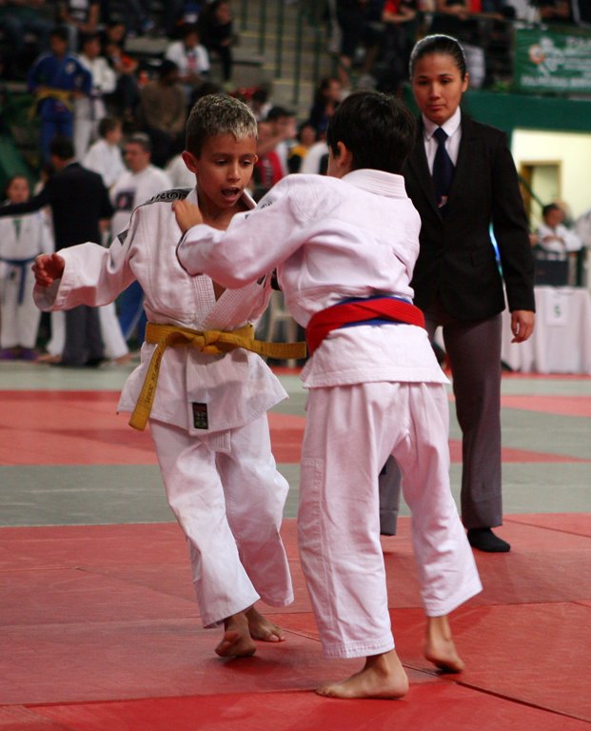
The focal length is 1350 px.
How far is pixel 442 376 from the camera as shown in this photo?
3.39m

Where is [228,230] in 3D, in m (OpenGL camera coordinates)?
(-0.16, 0.33, -3.26)

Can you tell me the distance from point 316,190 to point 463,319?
2.02 m

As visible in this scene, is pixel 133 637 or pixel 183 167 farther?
pixel 183 167

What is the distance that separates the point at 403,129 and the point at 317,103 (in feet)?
49.1

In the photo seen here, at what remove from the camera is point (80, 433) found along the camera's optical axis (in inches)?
332

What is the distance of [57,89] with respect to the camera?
53.4 feet

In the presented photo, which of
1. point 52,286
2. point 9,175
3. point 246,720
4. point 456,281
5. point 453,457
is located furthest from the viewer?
point 9,175

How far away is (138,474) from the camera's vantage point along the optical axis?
6891mm

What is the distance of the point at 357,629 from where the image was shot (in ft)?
10.4

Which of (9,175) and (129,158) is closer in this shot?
(129,158)

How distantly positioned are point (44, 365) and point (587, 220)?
340 inches

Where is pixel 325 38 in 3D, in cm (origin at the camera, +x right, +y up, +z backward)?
(49, 528, -2177)

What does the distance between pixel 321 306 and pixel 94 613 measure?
1312 mm

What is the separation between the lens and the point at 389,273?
130 inches

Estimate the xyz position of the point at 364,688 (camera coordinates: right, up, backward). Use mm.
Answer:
(161, -761, -3178)

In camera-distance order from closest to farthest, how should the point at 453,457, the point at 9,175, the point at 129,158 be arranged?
the point at 453,457
the point at 129,158
the point at 9,175

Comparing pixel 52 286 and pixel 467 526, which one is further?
pixel 467 526

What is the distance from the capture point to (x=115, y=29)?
18.0 meters

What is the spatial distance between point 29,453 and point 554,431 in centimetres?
383

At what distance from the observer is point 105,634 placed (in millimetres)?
3770

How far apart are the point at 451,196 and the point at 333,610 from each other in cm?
243

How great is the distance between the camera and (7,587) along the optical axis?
434 cm
